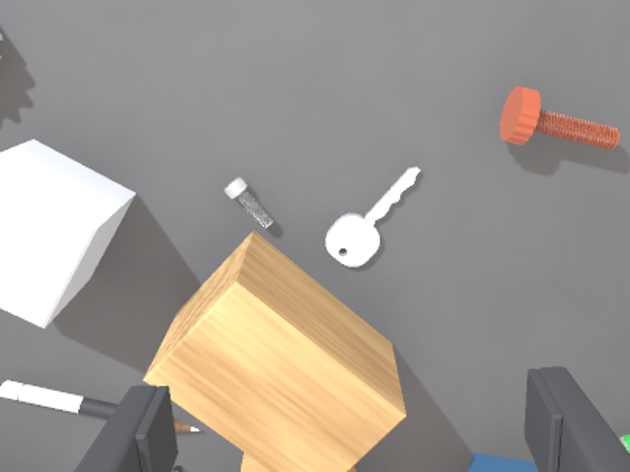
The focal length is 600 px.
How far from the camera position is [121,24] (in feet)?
0.81

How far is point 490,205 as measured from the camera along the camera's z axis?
10.64 inches

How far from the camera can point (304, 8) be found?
0.24m

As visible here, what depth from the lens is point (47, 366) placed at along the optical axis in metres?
0.30

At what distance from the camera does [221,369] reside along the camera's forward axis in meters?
0.23

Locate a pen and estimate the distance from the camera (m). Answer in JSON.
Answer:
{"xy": [68, 402], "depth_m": 0.301}

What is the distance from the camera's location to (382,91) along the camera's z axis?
0.25m

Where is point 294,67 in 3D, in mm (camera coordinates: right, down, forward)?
(-8, -72, 250)

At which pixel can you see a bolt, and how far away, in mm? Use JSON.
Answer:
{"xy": [247, 202], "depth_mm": 265}

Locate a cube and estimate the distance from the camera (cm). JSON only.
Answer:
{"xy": [28, 230], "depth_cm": 22.7}

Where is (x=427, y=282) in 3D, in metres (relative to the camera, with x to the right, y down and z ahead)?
(0.054, 0.022, 0.284)

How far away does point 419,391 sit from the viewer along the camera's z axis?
305mm

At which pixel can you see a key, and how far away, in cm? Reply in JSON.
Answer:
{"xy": [363, 228], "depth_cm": 27.1}

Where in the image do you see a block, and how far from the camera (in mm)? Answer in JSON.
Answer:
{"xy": [280, 369], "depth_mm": 235}

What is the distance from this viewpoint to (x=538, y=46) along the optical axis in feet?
0.80
